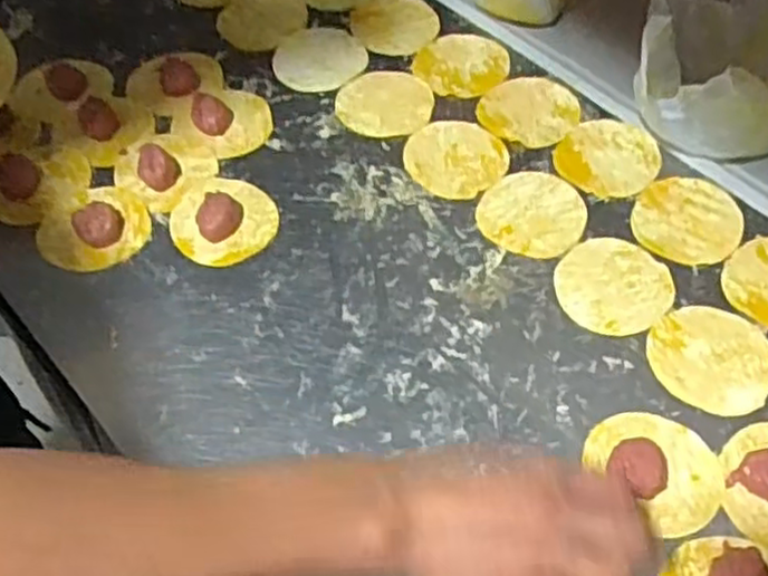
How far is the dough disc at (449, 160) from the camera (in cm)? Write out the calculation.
Edge pixels: (402, 160), (509, 160)
Actual size ~ 8.9 cm
Size in pixels = 509 - 402 = 107 px
Focal length ~ 820 px
Distance = focal length * actual size / size in pixels = 820 * 8.9 / 107 = 68.2 cm
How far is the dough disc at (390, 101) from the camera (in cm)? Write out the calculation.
Edge pixels: (334, 105), (435, 105)
Actual size ~ 8.8 cm
Size in pixels = 435 - 334 = 101 px
Distance = focal length * actual size / size in pixels = 820 * 8.8 / 101 = 71.4 cm
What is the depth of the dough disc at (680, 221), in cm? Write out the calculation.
Edge pixels: (630, 221), (744, 221)
Actual size ~ 9.0 cm
Size in pixels = 744 - 630 = 114 px
Distance = focal length * actual size / size in pixels = 820 * 9.0 / 114 = 64.7 cm
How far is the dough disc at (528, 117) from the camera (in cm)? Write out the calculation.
Edge pixels: (475, 113), (581, 113)
Actual size ~ 9.2 cm
Size in pixels = 581 - 475 = 106 px
Distance = focal length * actual size / size in pixels = 820 * 9.2 / 106 = 71.2 cm
